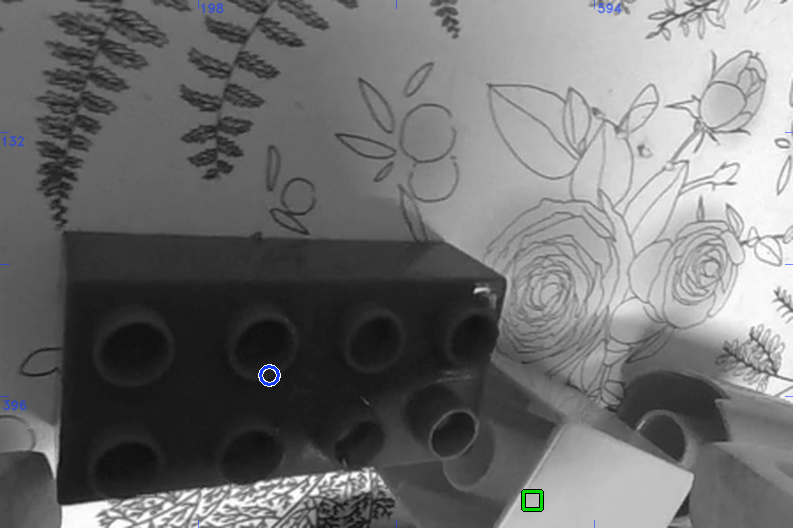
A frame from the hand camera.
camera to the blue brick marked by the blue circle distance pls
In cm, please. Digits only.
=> 9.1
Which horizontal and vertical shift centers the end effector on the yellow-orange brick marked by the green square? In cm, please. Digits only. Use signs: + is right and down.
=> (2.5, 1.5)
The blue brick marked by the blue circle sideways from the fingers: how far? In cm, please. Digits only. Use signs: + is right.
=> -1.4
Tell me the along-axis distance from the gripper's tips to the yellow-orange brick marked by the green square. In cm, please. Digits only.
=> 1.0
